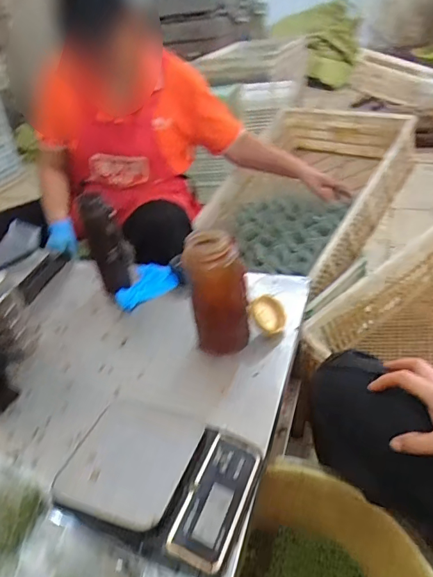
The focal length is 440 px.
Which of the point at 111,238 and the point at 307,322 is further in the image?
the point at 307,322

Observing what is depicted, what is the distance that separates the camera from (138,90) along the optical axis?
1.123 metres

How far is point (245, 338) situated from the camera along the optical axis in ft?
2.391

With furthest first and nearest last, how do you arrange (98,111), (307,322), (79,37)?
(98,111)
(79,37)
(307,322)

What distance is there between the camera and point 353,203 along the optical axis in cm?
114.0

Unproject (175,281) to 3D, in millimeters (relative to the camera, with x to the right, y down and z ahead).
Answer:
(-81, -14, 865)

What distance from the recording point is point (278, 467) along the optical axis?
0.627 meters

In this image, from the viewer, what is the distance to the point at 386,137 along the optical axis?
1.296 m

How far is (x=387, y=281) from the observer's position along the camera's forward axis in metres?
1.038

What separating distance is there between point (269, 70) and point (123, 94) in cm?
131.0

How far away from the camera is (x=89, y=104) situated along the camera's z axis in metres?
1.231

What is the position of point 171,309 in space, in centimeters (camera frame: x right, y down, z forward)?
(-8.3, 3.9, 80.9)

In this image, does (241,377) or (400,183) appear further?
(400,183)

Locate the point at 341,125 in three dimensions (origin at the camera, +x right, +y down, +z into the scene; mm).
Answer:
(381, -498, 1342)

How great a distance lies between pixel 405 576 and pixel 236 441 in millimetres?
276

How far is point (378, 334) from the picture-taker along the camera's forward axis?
1041 mm

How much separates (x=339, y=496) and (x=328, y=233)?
26.32 inches

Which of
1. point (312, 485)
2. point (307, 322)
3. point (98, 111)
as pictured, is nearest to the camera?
point (312, 485)

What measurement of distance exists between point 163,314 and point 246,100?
1.480 m

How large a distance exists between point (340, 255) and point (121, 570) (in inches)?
34.29

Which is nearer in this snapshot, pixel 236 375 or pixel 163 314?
pixel 236 375

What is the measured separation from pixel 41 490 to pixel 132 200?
88.7 centimetres

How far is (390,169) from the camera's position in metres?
1.222
